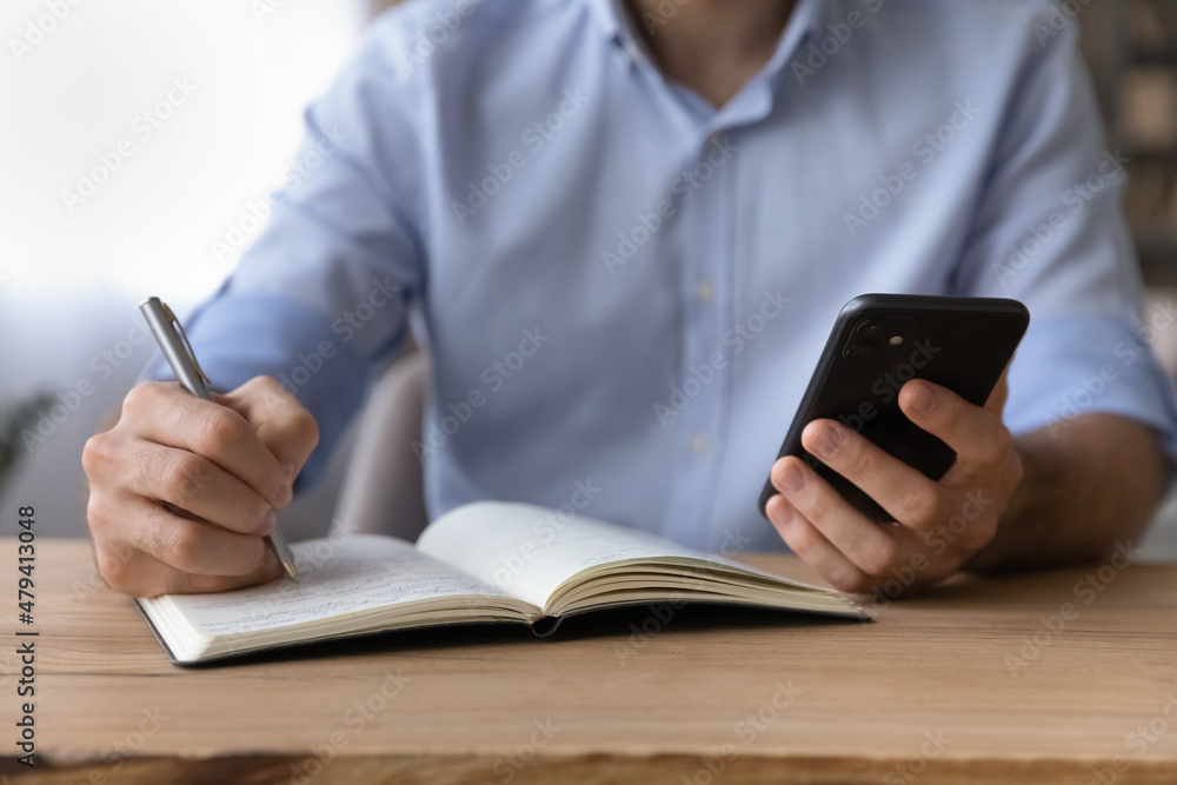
[INFO] the smartphone width across (centimeters): 8
[INFO] true length of the pen clip (centimeters): 4
[INFO] physically larger of the silver pen, the open notebook: open notebook
[INFO] the silver pen width estimate (centimeters): 1
